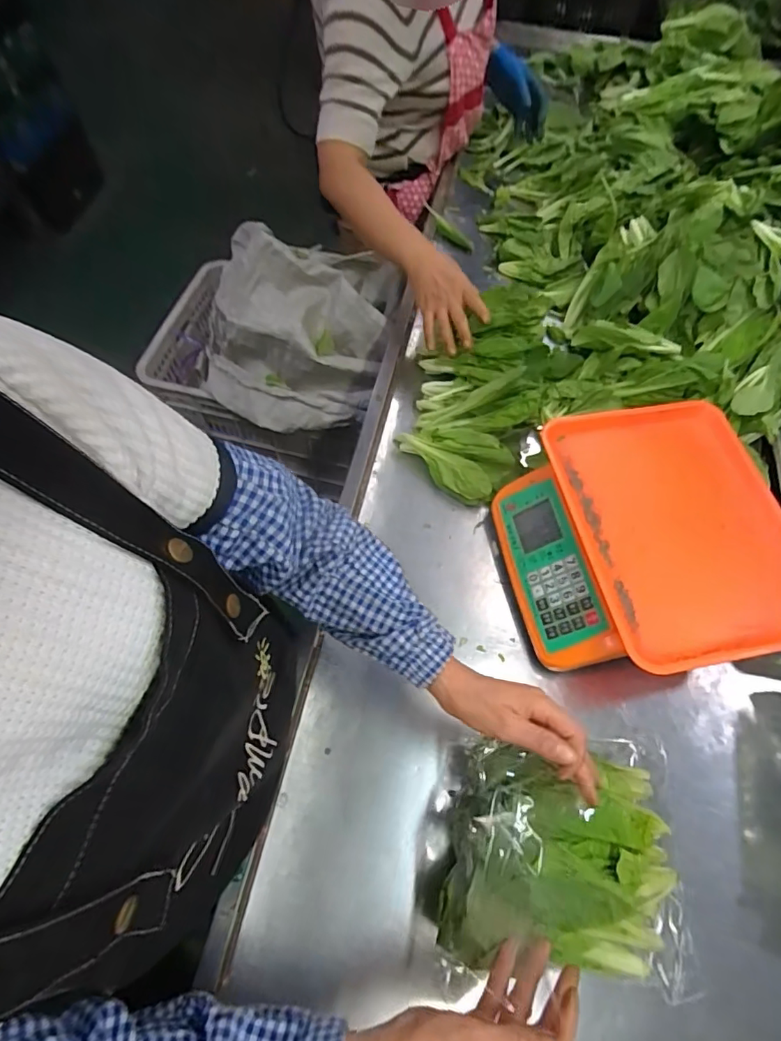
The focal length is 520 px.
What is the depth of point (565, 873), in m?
0.41
